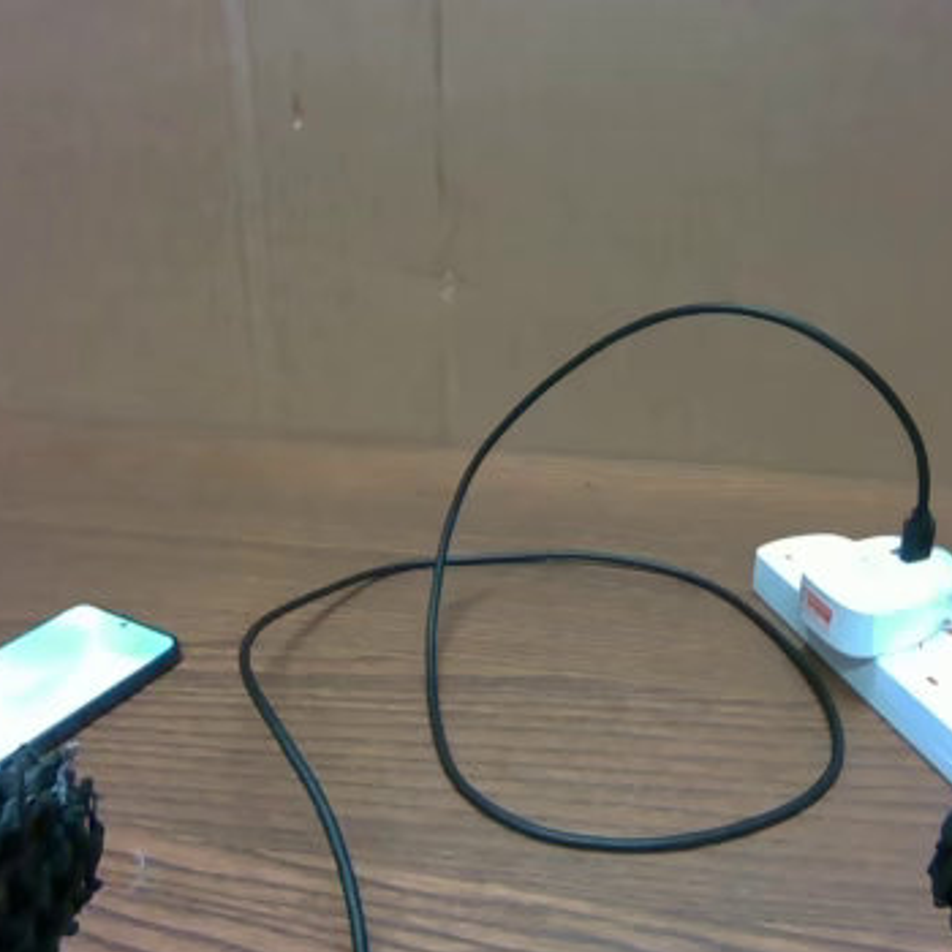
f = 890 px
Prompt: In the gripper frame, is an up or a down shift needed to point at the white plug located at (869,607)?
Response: The gripper should go down.

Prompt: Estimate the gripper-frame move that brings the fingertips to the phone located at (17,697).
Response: Go 227 mm left, 170 mm down and 234 mm forward.

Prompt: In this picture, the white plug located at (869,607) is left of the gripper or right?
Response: Right, no doubt.

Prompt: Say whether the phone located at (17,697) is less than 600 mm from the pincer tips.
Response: Yes.

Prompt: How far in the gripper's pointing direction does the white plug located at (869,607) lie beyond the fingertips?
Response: Around 245 mm forward.

